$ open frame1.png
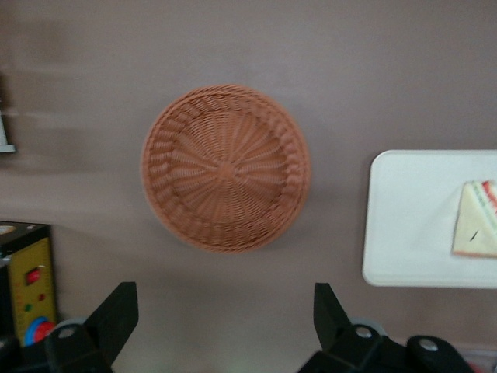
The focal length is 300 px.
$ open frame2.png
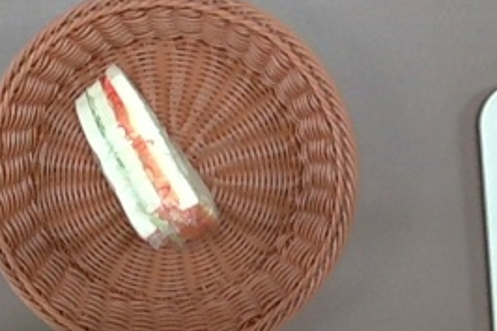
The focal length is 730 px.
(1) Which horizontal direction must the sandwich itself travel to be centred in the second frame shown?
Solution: right
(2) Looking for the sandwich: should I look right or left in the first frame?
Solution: right
